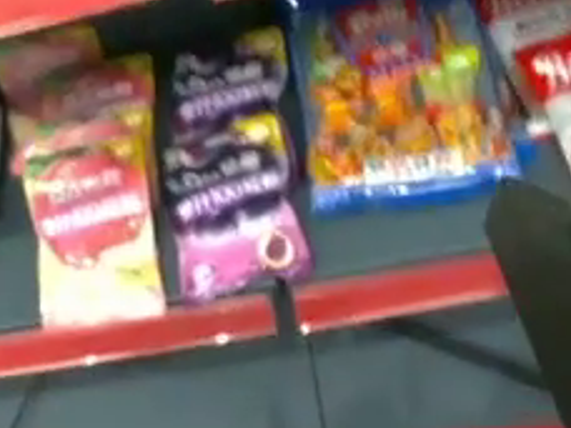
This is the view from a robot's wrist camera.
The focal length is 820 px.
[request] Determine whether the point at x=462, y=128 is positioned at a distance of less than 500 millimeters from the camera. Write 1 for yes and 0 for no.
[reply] 0
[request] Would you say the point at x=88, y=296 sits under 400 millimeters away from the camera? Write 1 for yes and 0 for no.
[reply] 0
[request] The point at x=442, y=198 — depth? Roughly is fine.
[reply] 696 millimeters
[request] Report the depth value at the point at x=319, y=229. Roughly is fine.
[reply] 699 millimeters
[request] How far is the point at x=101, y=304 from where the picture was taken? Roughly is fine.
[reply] 689 millimeters
